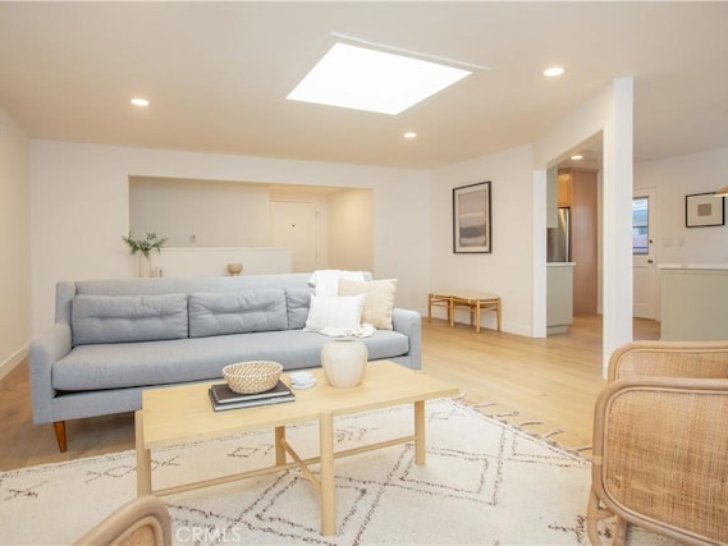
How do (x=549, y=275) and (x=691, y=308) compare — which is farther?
(x=549, y=275)

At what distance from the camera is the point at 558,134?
4.37 meters

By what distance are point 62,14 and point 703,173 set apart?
6.98 m

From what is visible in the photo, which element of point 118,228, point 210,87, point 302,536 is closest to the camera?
point 302,536

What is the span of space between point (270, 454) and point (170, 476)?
46 cm

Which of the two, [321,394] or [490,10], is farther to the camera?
[490,10]

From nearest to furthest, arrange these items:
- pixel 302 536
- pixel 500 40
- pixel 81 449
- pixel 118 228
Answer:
1. pixel 302 536
2. pixel 81 449
3. pixel 500 40
4. pixel 118 228

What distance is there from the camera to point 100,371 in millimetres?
2236

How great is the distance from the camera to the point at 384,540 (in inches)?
59.6

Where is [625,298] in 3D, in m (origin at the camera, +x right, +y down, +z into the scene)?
(1.94, 0.19, 3.37)

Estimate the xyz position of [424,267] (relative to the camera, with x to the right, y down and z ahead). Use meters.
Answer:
(0.94, -0.08, 7.02)

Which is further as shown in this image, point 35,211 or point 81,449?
point 35,211

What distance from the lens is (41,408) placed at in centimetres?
212

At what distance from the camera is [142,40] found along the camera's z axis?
101 inches

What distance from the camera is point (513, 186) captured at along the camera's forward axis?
217 inches

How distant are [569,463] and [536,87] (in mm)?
2705

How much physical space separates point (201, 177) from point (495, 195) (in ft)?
12.3

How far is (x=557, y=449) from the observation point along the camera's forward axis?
7.29 feet

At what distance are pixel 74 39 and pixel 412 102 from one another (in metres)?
2.48

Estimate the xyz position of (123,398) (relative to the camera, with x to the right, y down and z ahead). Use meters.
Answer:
(-1.28, 0.66, 2.29)

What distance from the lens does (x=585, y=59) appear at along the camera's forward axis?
2.97 metres

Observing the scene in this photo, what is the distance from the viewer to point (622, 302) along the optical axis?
3365 millimetres

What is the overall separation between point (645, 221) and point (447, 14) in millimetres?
5697
